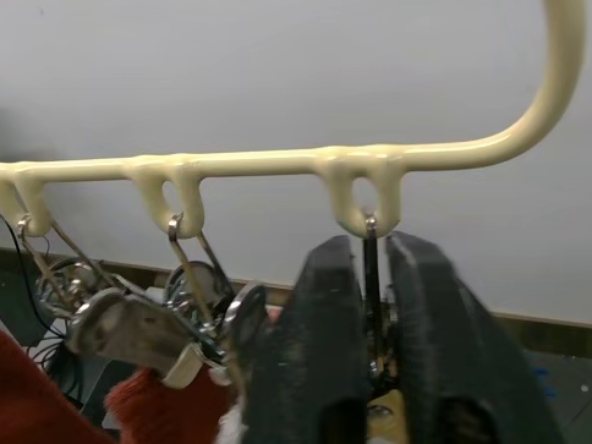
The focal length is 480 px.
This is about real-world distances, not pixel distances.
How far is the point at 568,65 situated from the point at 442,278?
4.4cm

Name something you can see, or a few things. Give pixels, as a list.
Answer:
- silver clip (370, 275)

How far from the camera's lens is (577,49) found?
0.078 metres

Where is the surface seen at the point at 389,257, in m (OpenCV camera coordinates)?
(0.018, 0.007, 0.089)

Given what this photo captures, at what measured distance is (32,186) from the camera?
0.127 m

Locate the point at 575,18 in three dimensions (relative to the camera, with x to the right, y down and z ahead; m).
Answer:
(0.047, -0.034, 0.075)

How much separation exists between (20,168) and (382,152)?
9.3 cm

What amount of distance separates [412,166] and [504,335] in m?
0.039

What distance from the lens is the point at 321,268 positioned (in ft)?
0.268

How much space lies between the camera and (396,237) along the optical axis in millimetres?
90

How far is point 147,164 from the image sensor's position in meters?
0.110

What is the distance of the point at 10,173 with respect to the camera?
0.126 meters

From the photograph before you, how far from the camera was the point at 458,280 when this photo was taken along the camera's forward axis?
0.078m

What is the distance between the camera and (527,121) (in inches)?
3.31
